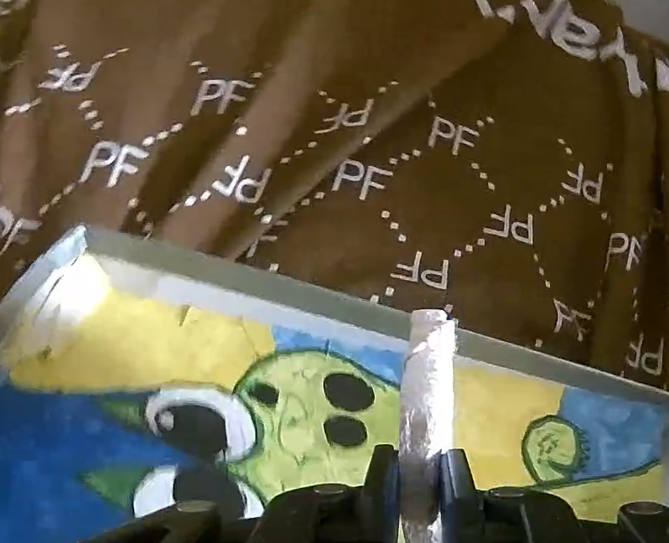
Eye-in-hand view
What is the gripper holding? It is holding a silvery, shiny stick-like object upright between its black fingers.
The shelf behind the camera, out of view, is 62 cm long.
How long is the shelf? The shelf is 62 cm long.
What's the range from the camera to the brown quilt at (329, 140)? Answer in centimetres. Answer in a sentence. The brown quilt at (329, 140) sits 37 cm from the camera.
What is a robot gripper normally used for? It is normally used for grasping and moving objects.
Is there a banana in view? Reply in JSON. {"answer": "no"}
